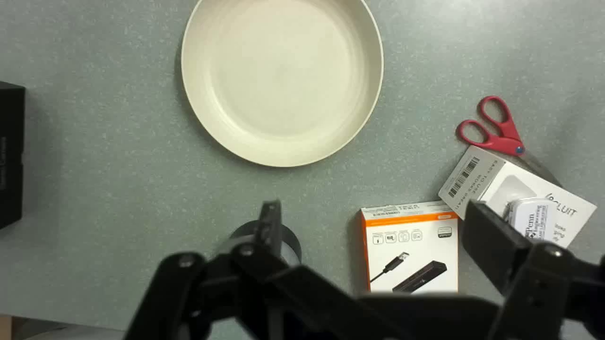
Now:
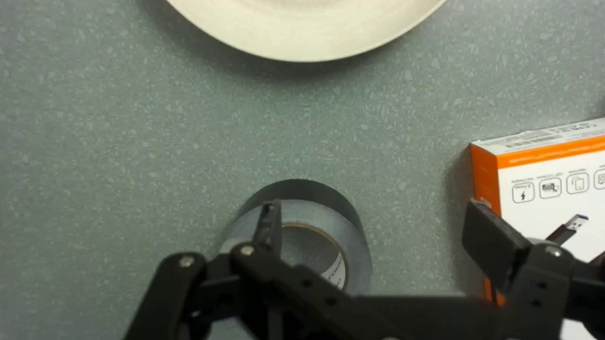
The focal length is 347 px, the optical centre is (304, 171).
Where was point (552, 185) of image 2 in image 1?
[391, 237]
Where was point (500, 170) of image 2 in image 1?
[367, 227]
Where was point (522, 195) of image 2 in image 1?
[377, 240]
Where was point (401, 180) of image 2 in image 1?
[323, 225]
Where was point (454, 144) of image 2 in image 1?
[352, 208]
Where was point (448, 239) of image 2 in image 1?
[347, 259]
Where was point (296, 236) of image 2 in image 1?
hidden
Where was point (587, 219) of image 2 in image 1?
[408, 254]
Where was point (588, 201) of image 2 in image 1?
[408, 246]
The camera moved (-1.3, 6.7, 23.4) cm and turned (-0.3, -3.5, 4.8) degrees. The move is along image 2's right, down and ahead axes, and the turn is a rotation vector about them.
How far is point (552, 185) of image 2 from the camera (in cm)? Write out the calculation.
Same point in image 1: (391, 237)
Lens distortion: small
With the camera's turn undone = (391, 237) rotated by (0.3, 3.5, -4.8) degrees = (419, 228)
Disparity in x = 419 - 552 = -133 px
Pixels from centre = 419 - 304 = 115 px
Depth = (focal length * move right - pixels from centre * move ahead) / disparity = (347 * (-1.3) - 115 * 23.4) / (-133) = (-451.1 - 2691) / (-133) = -3142.1 / (-133) = 23.6 cm
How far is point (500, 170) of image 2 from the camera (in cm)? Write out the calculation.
Same point in image 1: (367, 227)
Lens distortion: small
With the camera's turn undone = (367, 227) rotated by (0.3, 3.5, -4.8) degrees = (394, 219)
Disparity in x = 394 - 500 = -106 px
Pixels from centre = 394 - 304 = 90 px
Depth = (focal length * move right - pixels from centre * move ahead) / disparity = (347 * (-1.3) - 90 * 23.4) / (-106) = (-451.1 - 2106) / (-106) = -2557.1 / (-106) = 24.1 cm
